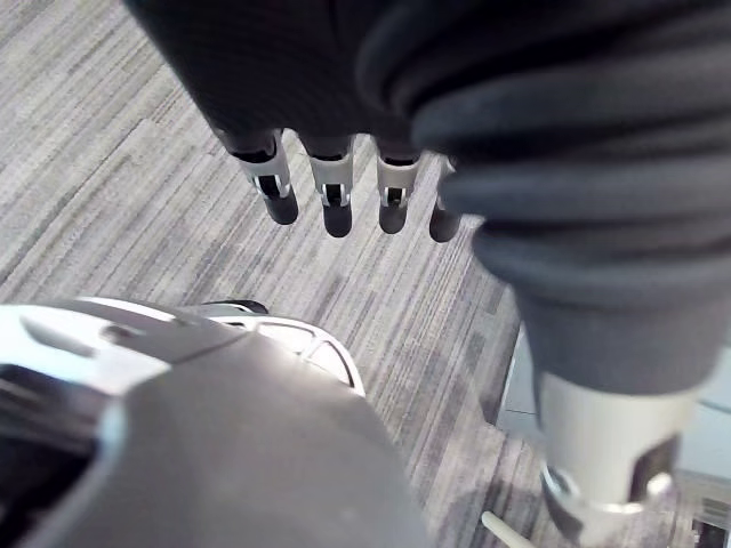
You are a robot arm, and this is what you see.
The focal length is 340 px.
Find the depth of point column 318, row 472. (in cm) Somewhere near 10.9 cm.
What's the distance from my viewpoint to point column 183, row 194 (cm)? Somewhere near 56.8 cm.
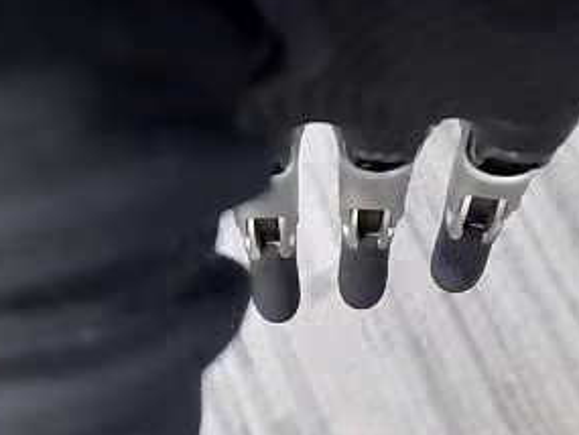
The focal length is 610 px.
Find the depth of point column 407, row 344. (in cm) Somewhere near 60.0 cm.
What's the distance from my viewpoint to point column 378, row 206 (cm)? Somewhere near 14.3 cm.
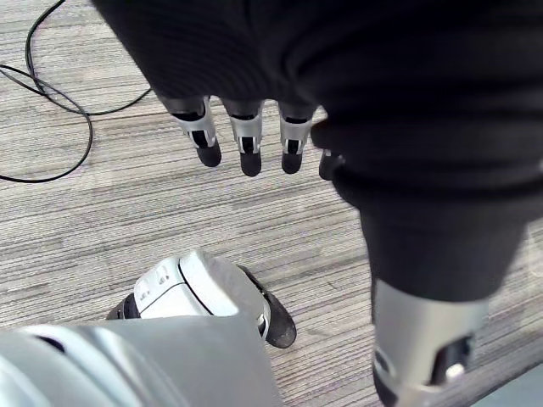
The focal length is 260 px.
Find the depth of point column 85, row 177. (in cm) Somewhere near 51.2 cm.
What's the distance from my viewpoint to point column 177, row 312 (cm)? Somewhere near 18.4 cm.
